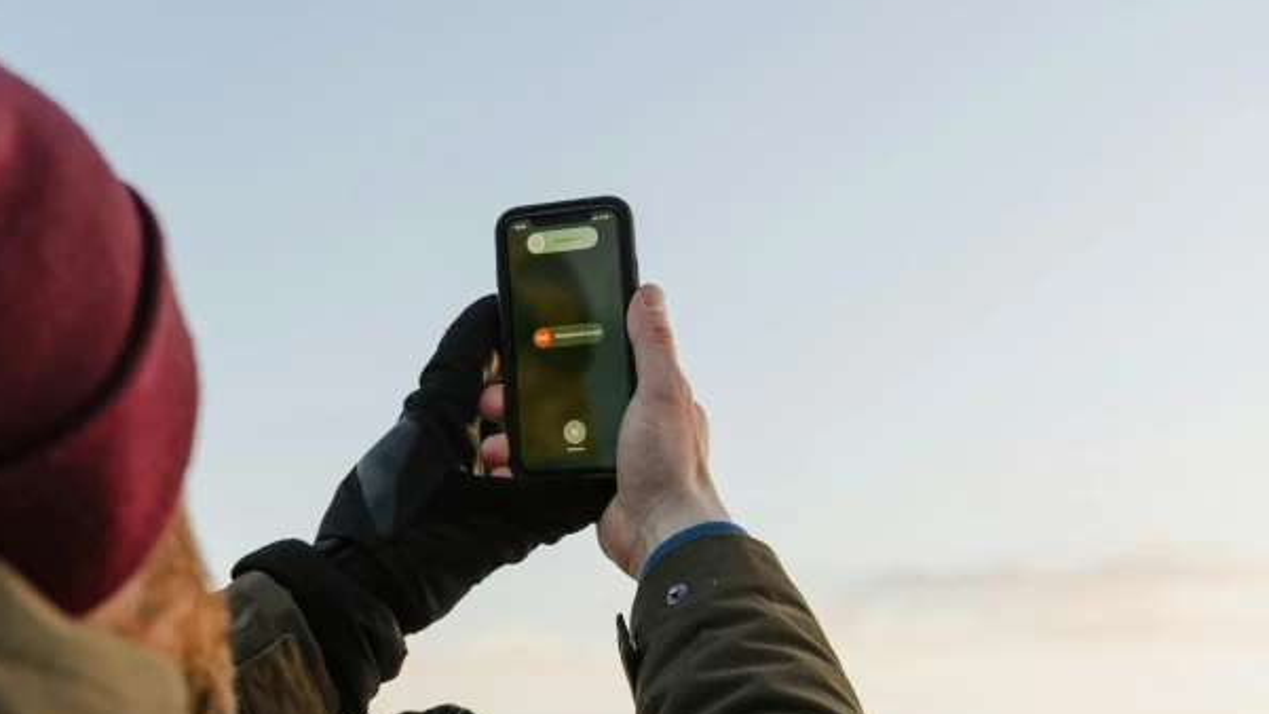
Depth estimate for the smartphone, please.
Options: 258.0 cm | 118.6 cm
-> 118.6 cm
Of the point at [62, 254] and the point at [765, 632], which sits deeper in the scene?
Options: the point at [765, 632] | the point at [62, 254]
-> the point at [765, 632]
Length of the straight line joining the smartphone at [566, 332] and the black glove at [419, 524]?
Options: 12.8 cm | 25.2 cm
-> 12.8 cm
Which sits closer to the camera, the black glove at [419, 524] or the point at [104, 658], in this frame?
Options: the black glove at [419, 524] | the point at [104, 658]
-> the point at [104, 658]
